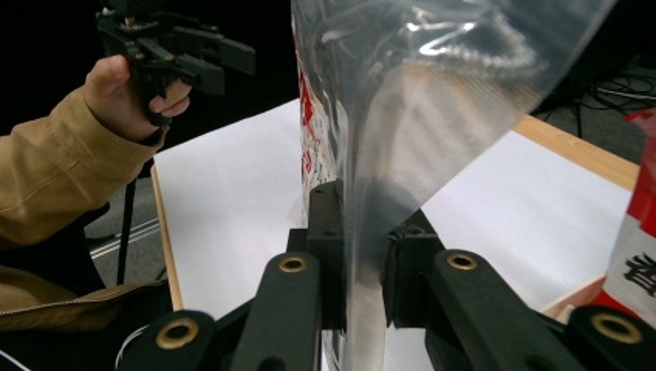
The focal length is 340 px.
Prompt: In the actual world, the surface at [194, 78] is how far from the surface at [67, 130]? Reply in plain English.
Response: The distance is about 16.6 centimeters.

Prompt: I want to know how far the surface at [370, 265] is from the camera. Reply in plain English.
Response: That's 8.7 centimeters.

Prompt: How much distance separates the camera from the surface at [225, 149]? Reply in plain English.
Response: Roughly 58.1 centimeters.

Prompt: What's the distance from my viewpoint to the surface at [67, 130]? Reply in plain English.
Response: The camera is 33.8 centimeters from the surface at [67, 130].

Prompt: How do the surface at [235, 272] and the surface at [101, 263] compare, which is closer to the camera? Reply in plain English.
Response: The surface at [235, 272] sits closer.

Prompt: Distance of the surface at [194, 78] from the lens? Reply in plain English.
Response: About 28.1 centimeters from the camera.

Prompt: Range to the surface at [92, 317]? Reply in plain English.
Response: Around 44.5 centimeters.

